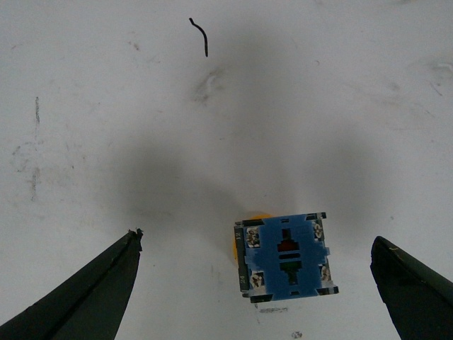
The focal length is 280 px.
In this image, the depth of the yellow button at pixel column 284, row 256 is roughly 10 cm.
